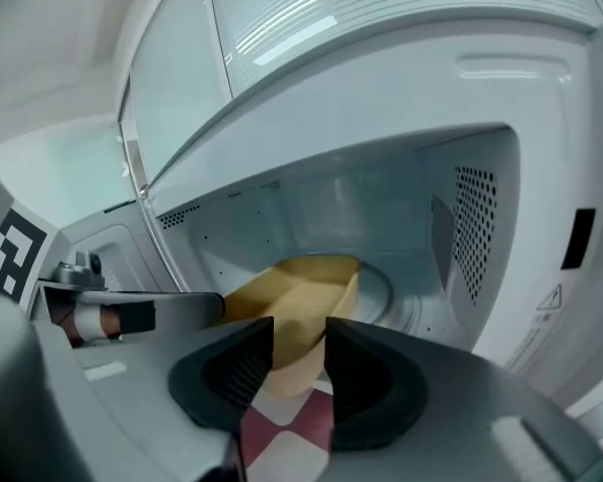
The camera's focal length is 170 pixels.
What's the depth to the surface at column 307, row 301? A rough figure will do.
17 cm
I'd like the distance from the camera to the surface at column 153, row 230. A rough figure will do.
18 cm
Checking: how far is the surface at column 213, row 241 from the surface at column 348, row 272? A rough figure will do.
21 cm
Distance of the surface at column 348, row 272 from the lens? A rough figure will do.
17 cm
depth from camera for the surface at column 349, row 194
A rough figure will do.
33 cm
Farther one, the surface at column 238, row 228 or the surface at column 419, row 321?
the surface at column 238, row 228
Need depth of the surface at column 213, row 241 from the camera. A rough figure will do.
26 cm
